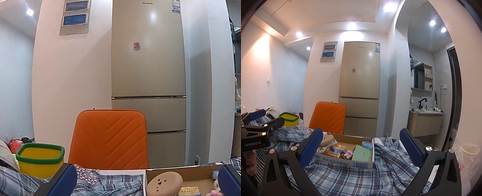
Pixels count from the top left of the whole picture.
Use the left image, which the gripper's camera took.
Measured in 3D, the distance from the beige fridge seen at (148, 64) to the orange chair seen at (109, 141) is 62 centimetres.
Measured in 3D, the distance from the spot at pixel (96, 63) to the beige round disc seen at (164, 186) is 148 centimetres.
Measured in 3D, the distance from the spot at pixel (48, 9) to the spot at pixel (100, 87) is 115 centimetres.
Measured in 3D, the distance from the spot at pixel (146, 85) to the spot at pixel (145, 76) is 6 centimetres.
